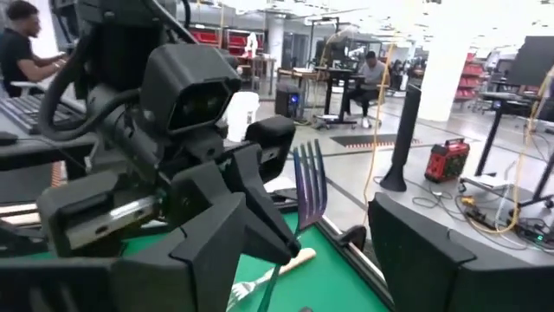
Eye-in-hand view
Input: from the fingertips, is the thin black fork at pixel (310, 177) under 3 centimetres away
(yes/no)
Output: No.
